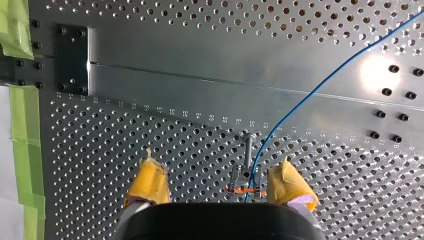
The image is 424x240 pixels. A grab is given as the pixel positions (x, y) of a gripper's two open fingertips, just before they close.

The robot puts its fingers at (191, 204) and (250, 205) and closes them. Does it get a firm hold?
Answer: No

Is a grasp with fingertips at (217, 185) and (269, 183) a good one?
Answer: Yes

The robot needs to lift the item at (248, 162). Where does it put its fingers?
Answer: [[221, 173], [264, 174]]

